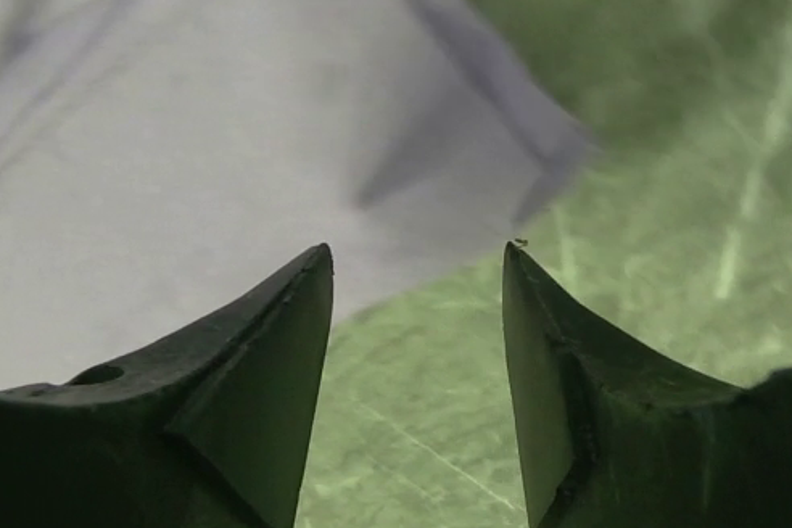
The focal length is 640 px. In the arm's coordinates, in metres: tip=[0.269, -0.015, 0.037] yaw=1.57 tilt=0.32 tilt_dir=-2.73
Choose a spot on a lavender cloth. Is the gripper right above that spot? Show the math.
Lavender cloth: pixel (202, 60)
Going straight down, the gripper lands at: (432, 198)
Error right in the picture: about -0.057 m
Error up in the picture: about 0.038 m
Picture right, in the arm's axes = (cos(yaw), sin(yaw)) = (cos(1.57), sin(1.57)) = (0.001, 1.000)
Picture up, in the arm's axes = (-sin(yaw), cos(yaw)) = (-1.000, 0.001)
Move = error right * picture right + error up * picture up = -0.057 * (0.001, 1.000) + 0.038 * (-1.000, 0.001) = (-0.038, -0.057) m
Target = tip + move = (0.269, -0.015) + (-0.038, -0.057) = (0.231, -0.072) m
Distance to move = sqrt((-0.038)^2 + (-0.057)^2) = 0.069 m
Lined up (within 0.02 m)? 0.069 >= 0.02, so no
